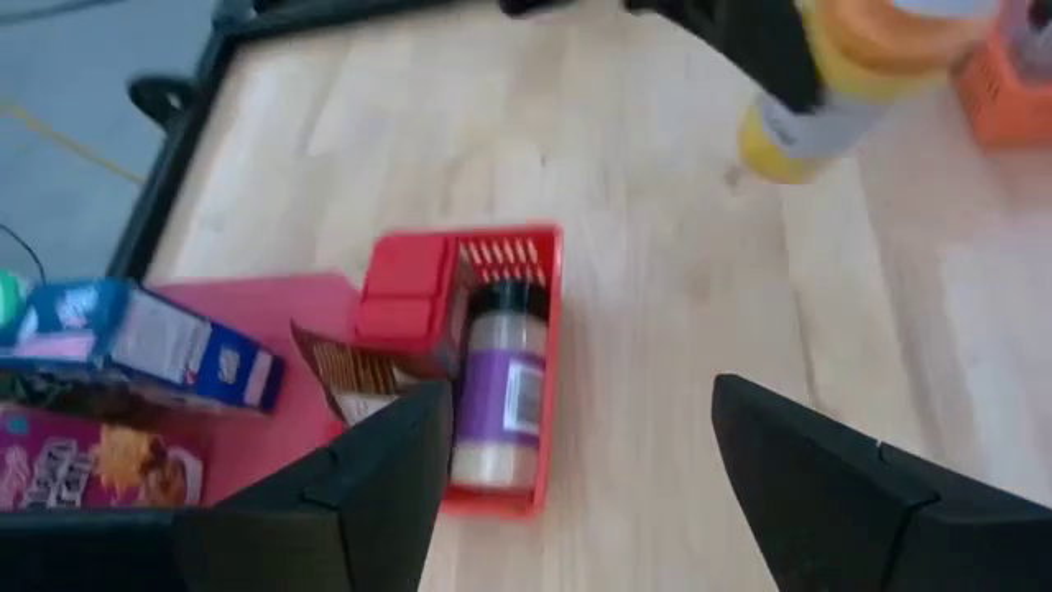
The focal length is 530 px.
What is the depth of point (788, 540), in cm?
8.1
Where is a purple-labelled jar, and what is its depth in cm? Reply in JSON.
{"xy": [498, 410], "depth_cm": 26.5}
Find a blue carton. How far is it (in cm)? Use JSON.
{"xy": [96, 331], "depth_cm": 25.2}
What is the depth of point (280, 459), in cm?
33.7
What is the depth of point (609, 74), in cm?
40.7
